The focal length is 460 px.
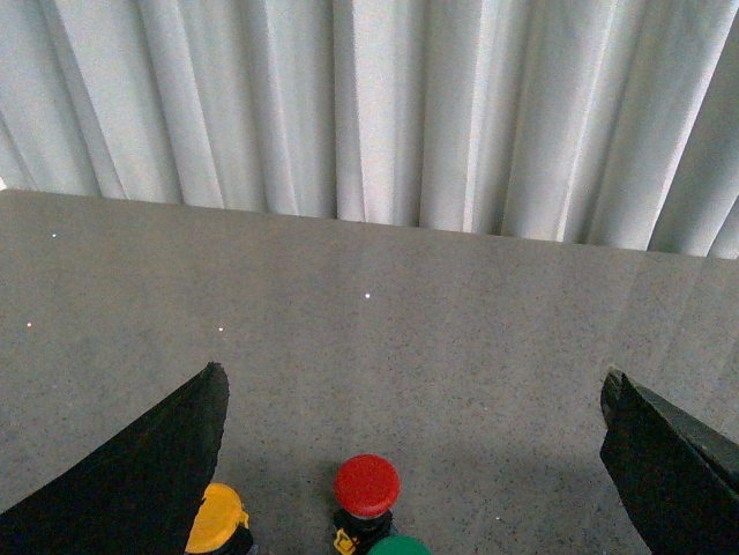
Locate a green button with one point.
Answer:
(398, 546)

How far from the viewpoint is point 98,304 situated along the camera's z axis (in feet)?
1.82

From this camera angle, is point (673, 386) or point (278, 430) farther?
point (673, 386)

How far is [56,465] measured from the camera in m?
0.36

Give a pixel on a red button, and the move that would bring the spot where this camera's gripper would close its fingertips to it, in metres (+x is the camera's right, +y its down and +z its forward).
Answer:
(367, 487), offset (-0.010, 0.095, 0.162)

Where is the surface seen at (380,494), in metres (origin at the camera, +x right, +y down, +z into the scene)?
(0.006, 0.119, 0.260)

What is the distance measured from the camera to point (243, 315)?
1.754 ft

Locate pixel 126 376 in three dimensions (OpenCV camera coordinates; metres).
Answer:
(-0.238, 0.090, 0.448)

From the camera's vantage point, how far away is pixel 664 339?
1.651ft

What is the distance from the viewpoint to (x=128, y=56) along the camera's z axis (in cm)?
66.7

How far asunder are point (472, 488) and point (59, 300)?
52.7 cm

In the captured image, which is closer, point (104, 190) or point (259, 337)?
point (259, 337)

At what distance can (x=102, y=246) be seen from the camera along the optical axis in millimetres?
684

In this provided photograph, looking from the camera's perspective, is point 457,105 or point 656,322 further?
point 457,105

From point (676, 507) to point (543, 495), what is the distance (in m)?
0.29

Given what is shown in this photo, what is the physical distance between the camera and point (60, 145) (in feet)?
2.55

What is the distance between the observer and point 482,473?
0.35 meters

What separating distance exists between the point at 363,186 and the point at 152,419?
63.1 cm

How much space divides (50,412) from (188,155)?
1.474 ft
